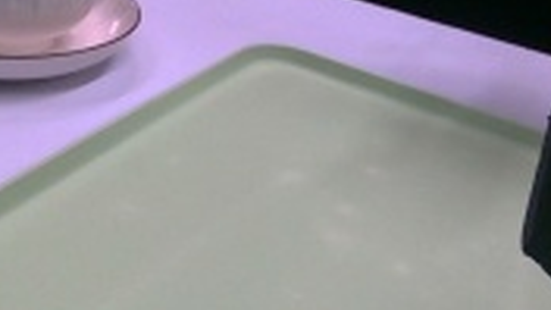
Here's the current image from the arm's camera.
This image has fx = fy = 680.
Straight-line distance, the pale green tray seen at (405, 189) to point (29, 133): 201 millimetres.
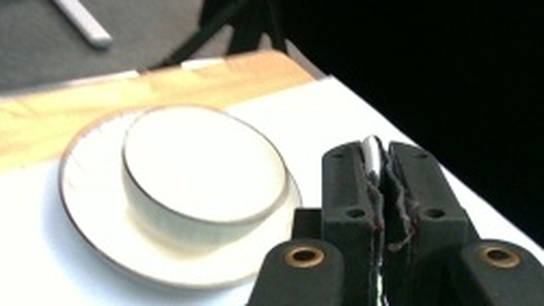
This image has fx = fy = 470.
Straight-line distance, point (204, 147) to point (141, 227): 76 millimetres.
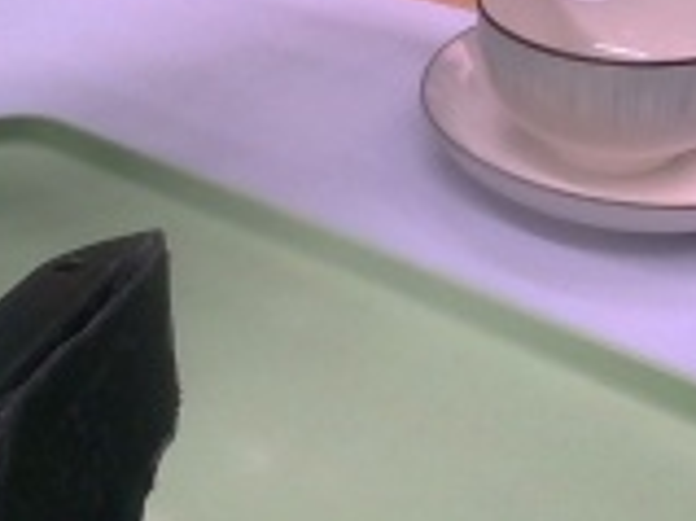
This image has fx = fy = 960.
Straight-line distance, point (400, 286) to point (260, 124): 148 millimetres.
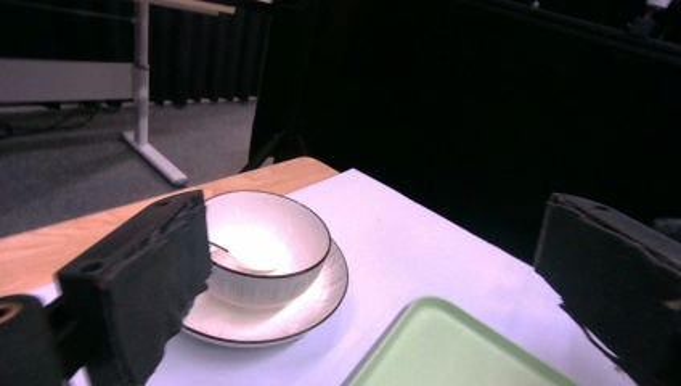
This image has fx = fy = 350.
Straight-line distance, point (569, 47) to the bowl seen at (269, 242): 1020 millimetres.
